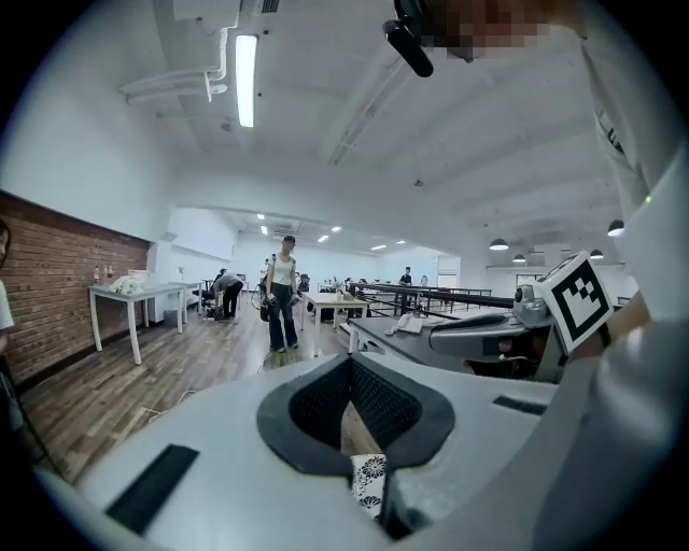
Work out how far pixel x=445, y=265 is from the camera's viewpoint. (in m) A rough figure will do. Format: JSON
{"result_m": 4.8}

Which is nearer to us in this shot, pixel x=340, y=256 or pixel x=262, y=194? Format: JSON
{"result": "pixel x=262, y=194"}

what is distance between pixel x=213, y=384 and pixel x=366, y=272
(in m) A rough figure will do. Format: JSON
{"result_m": 5.2}

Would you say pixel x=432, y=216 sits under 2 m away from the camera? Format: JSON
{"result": false}

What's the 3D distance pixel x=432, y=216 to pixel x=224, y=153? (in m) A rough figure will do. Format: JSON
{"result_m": 5.2}

